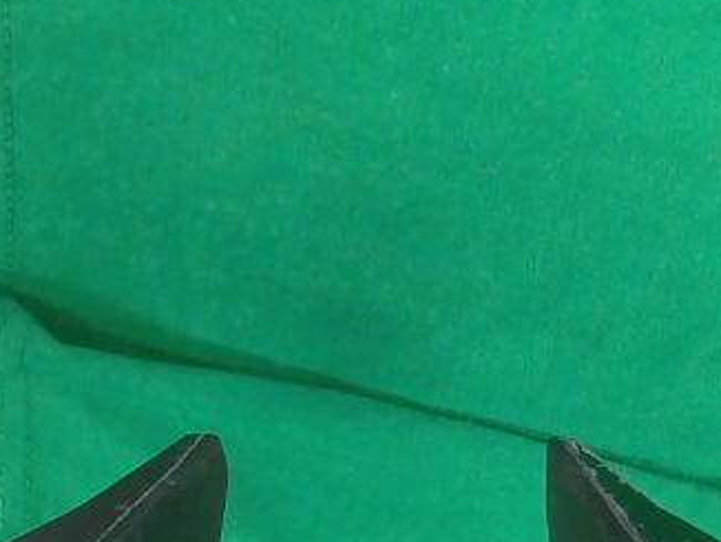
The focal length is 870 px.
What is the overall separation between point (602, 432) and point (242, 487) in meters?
0.09

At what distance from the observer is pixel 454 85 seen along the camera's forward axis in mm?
199

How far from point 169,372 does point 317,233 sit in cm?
5.1

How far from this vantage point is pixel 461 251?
0.21 meters

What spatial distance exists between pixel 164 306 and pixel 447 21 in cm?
9.4

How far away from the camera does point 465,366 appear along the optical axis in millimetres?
215

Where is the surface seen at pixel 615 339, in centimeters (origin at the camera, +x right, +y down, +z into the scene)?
(6.5, 1.7, 21.3)

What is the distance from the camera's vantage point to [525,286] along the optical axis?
210 millimetres

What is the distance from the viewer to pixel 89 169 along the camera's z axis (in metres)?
0.20

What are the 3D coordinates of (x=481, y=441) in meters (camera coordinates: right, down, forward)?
(0.031, 0.044, 0.219)

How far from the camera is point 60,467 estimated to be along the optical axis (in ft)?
0.72

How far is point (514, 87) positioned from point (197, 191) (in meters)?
0.08

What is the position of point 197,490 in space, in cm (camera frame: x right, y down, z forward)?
(-2.4, 3.3, 13.0)

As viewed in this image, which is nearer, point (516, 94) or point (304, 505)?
point (516, 94)

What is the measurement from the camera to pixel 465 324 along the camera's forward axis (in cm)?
21.2

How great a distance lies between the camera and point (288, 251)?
20.8cm

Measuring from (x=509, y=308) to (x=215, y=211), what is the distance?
0.244ft

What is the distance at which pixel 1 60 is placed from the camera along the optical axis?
0.20 m
